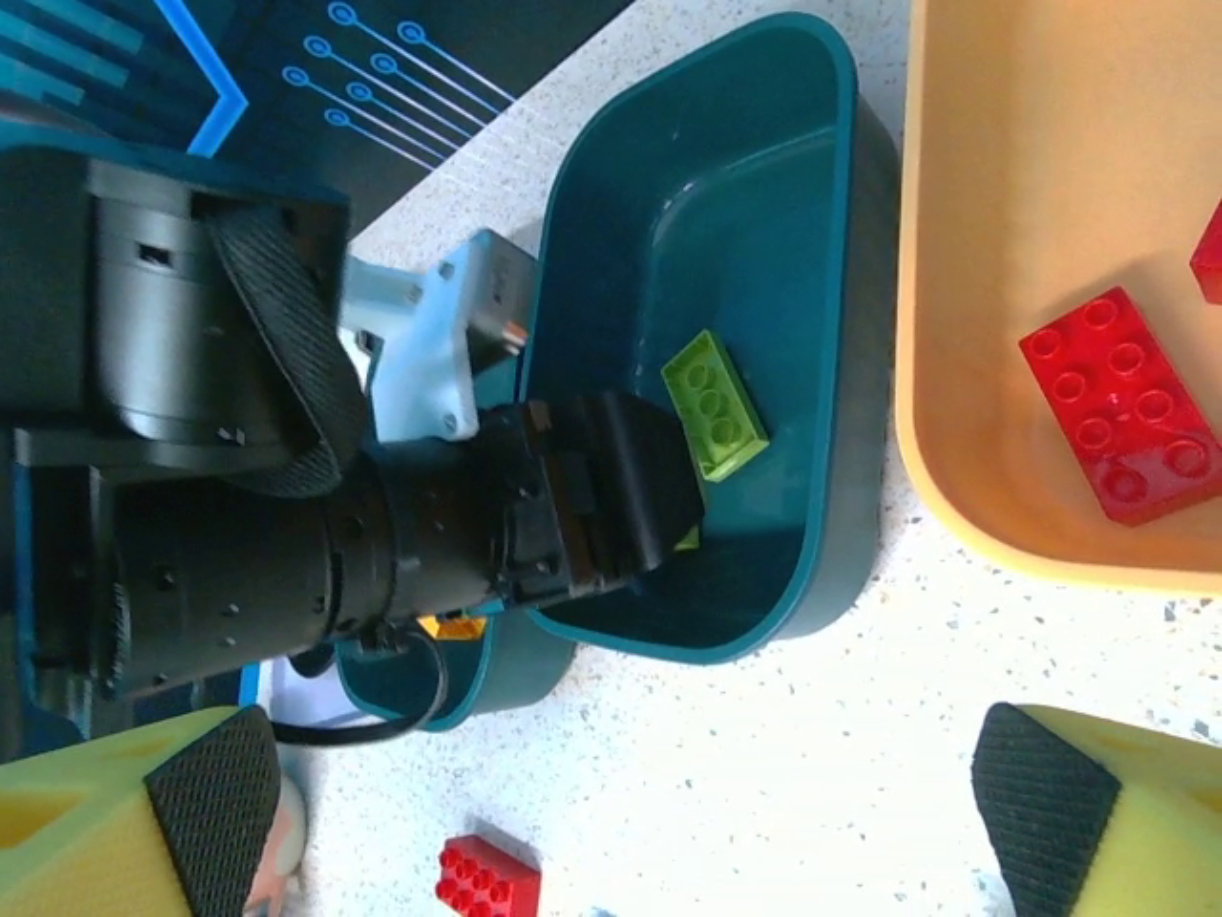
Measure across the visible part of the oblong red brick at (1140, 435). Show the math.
Physical span ≈ 6.5 cm
Opposite edges: (1075, 307), (1178, 508)
Span in pixels = √((1178 − 1075)² + (508 − 307)²) = 226 px
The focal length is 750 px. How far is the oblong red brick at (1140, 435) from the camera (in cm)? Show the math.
Distance = focal length × physical span ÷ span in pixels = 750 × 6.5 ÷ 226 = 21.6 cm
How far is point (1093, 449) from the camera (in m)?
0.217
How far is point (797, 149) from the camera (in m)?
0.340
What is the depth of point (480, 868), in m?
0.386
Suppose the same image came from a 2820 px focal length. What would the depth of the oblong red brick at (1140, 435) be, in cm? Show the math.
Distance = focal length × physical span ÷ span in pixels = 2820 × 6.5 ÷ 226 = 81.1 cm
